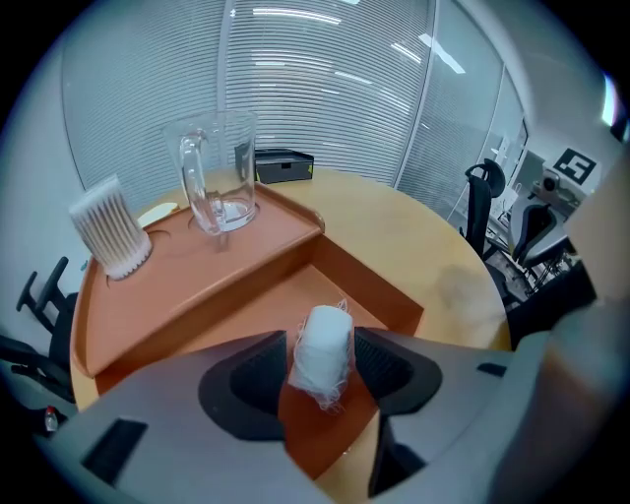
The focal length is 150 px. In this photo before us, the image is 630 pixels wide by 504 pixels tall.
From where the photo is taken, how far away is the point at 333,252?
155 mm

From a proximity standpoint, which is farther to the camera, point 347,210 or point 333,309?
point 347,210

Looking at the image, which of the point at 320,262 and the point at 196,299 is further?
the point at 320,262

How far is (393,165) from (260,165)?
90.8cm

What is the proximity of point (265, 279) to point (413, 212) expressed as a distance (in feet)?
1.576

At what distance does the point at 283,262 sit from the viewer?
141mm

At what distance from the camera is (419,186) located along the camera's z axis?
1.040 meters

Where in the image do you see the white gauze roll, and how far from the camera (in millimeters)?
(324, 349), 90 millimeters

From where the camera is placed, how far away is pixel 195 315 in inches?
3.48

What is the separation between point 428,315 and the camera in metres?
0.162

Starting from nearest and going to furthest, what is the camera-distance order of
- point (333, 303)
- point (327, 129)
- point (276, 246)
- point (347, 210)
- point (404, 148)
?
point (276, 246), point (333, 303), point (347, 210), point (327, 129), point (404, 148)

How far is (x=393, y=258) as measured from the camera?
238 mm

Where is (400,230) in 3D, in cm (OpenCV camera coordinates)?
(18.8, -5.2, 31.1)

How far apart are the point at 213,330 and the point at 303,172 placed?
0.497m

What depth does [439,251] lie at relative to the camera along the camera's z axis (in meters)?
0.275

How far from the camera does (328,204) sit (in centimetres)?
35.7

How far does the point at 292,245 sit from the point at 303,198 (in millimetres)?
274

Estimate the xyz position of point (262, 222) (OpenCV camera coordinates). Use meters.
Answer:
(-0.057, -0.032, 0.145)
